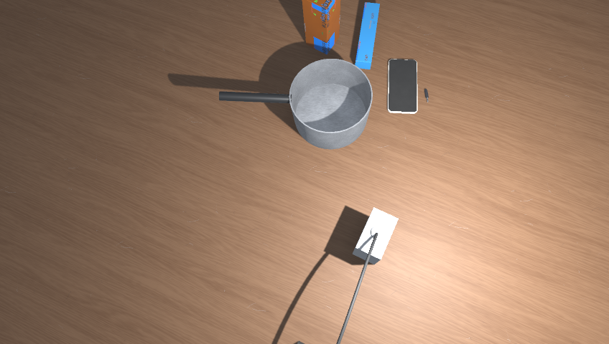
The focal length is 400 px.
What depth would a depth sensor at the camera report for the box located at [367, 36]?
Roughly 110.2cm from the viewpoint.
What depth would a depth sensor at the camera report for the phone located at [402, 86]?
Roughly 108.1cm from the viewpoint.
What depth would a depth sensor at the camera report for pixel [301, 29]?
Roughly 116.4cm from the viewpoint.
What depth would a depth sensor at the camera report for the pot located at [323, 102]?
Roughly 108.5cm from the viewpoint.
